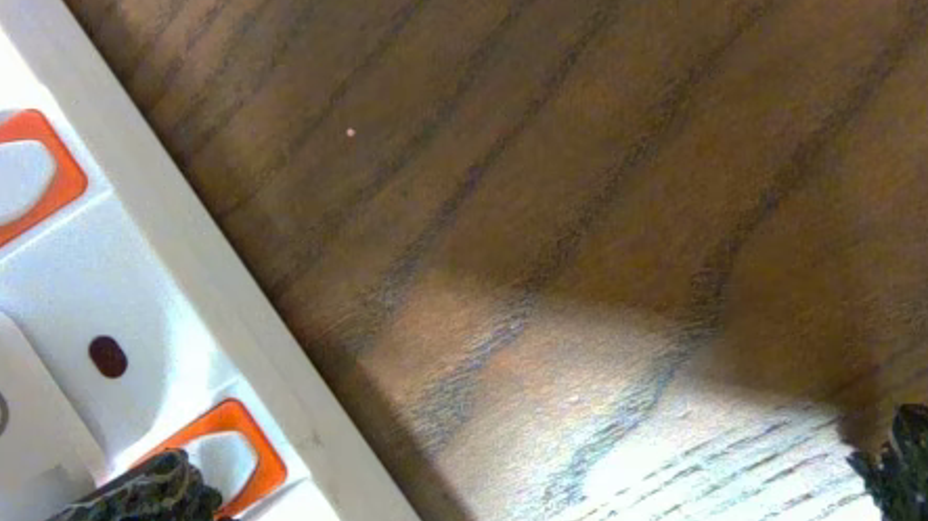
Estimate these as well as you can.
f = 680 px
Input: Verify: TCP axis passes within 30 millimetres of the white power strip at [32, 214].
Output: No
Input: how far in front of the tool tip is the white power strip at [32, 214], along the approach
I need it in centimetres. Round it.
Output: 2 centimetres
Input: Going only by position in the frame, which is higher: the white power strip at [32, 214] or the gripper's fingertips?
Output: The white power strip at [32, 214]
